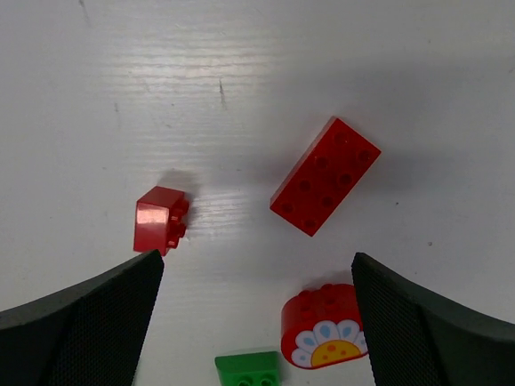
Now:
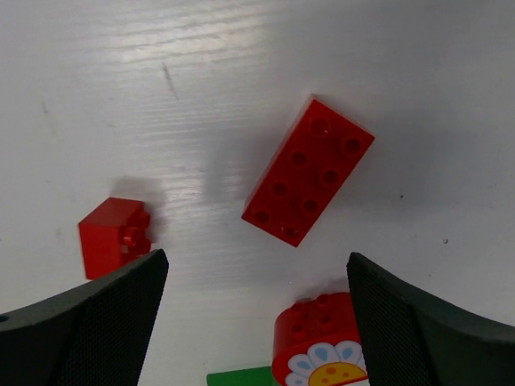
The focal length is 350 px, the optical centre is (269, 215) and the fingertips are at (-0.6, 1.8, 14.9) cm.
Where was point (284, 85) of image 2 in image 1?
[312, 107]
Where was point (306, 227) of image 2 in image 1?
[322, 219]
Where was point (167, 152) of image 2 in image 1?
[212, 152]
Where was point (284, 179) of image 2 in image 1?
[309, 178]
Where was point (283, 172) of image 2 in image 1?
[308, 172]
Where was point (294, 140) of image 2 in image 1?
[319, 147]
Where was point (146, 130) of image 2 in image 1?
[197, 132]
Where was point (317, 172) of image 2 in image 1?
[335, 175]
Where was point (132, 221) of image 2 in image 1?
[178, 205]
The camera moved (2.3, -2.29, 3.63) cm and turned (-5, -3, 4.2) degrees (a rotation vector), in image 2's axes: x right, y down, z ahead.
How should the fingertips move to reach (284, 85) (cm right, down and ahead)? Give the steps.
Same point in image 1: (312, 107)
Lens distortion: small
With the camera's turn undone = (312, 107) rotated by (5, 3, -4.2) degrees = (323, 68)
Disparity in x = 323 - 284 = 39 px
Pixels from centre = 323 - 269 = 54 px
Depth = (focal length · move right - pixels from centre · move ahead) / disparity = (350 · 2.3 - 54 · 3.63) / 39 = (805 - 196.02) / 39 = 608.98 / 39 = 15.6 cm
Right of the camera = (x - centre x) · depth / focal length = (284 - 269) · 15.6 / 350 = 0.7 cm
Down from the camera = (y - centre y) · depth / focal length = (85 - 215) · 15.6 / 350 = -5.8 cm
Offset = (right, down, depth) - fingertips = (0.7, -5.8, 15.6) - (-0.6, 1.8, 14.9) = (1.3, -7.6, 0.7) cm
Is that point where the fingertips would close? no
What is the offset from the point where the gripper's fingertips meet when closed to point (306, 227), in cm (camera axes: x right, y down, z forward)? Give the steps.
Same point in image 1: (322, 219)
Lens distortion: small
With the camera's turn undone = (322, 219) rotated by (5, 3, -4.2) degrees = (340, 184)
Disparity in y = 184 - 227 = -43 px
Pixels from centre = 184 - 215 = -31 px
Depth = (focal length · move down - pixels from centre · move ahead) / disparity = (350 · (-2.29) - (-31) · 3.63) / (-43) = (-801.5 - (-112.53)) / (-43) = -688.97 / (-43) = 16.0 cm
Right of the camera = (x - centre x) · depth / focal length = (306 - 269) · 16.0 / 350 = 1.7 cm
Down from the camera = (y - centre y) · depth / focal length = (227 - 215) · 16.0 / 350 = 0.5 cm
Offset = (right, down, depth) - fingertips = (1.7, 0.5, 16.0) - (-0.6, 1.8, 14.9) = (2.3, -1.3, 1.1) cm
Is that point where the fingertips would close? no
